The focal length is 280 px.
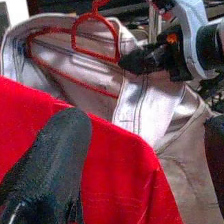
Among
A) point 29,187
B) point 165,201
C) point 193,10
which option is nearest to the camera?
point 29,187

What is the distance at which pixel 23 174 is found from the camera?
0.07m

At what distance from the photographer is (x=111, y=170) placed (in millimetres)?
198

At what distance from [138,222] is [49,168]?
14.4 cm

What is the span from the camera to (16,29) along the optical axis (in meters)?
0.37

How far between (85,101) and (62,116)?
0.29 metres

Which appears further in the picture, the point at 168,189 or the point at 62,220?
the point at 168,189

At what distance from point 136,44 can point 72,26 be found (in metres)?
0.09

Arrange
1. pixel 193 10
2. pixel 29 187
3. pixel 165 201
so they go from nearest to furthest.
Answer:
pixel 29 187 → pixel 165 201 → pixel 193 10

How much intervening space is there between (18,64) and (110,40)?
5.41 inches

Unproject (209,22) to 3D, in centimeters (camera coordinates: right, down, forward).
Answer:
(10.2, -9.2, 28.4)

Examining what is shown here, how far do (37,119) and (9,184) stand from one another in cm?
12.9

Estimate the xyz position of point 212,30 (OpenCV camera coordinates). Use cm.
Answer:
(9.9, -8.0, 26.9)

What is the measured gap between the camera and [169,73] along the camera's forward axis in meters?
0.32

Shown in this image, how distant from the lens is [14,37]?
0.38 meters

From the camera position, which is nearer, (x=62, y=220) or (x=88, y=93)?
(x=62, y=220)

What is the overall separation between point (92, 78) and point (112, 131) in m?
0.18

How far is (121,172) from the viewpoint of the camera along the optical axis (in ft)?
0.64

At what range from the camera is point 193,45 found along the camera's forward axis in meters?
0.28

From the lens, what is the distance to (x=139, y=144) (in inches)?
7.41

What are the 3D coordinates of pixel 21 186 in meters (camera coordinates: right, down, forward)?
(-0.020, 0.016, 0.063)

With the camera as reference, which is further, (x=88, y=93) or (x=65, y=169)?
(x=88, y=93)

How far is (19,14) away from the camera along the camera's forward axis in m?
0.81
